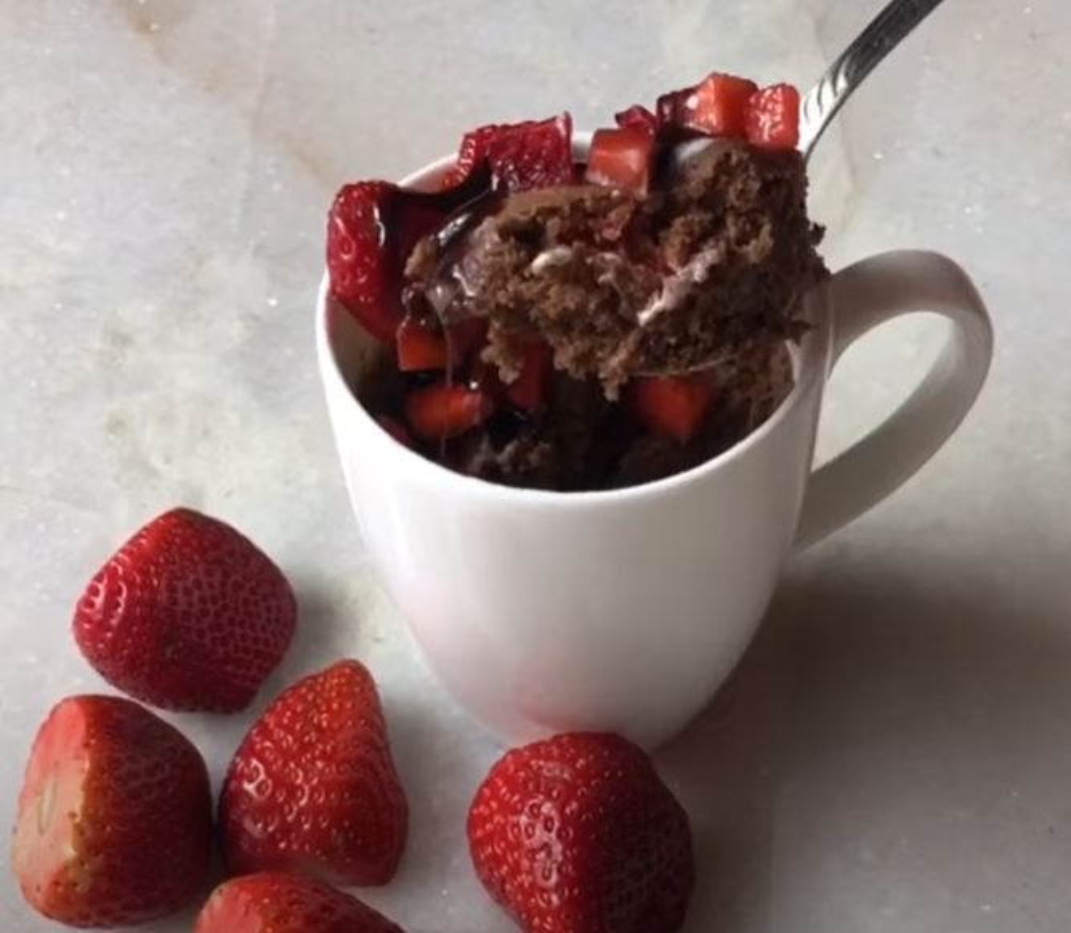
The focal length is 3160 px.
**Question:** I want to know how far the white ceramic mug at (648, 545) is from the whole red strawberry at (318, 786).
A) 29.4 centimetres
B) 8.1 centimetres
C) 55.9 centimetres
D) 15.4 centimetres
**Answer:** B)

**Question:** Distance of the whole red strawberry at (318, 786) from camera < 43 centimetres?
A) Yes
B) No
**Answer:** B)

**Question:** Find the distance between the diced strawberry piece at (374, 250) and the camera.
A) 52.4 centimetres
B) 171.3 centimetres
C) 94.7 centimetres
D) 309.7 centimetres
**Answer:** A)

